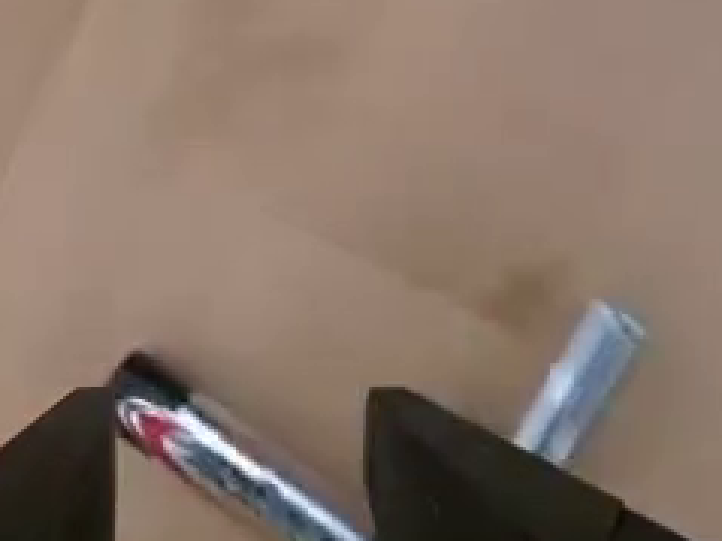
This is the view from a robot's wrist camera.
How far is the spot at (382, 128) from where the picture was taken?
Approximately 170 mm

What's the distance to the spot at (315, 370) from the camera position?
Approximately 171 mm

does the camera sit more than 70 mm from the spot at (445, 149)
Yes

